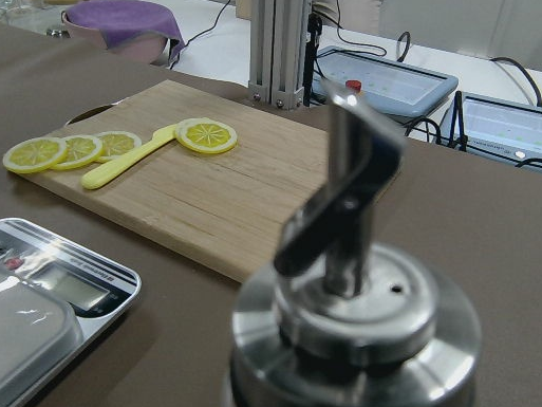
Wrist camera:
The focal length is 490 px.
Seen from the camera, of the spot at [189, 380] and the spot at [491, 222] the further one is the spot at [491, 222].
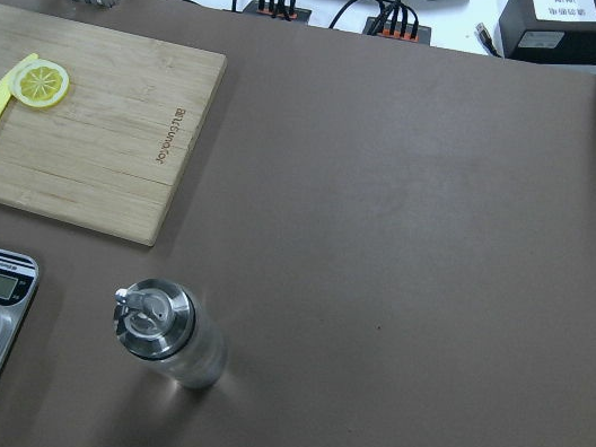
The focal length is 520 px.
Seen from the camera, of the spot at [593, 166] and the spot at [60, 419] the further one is the spot at [593, 166].
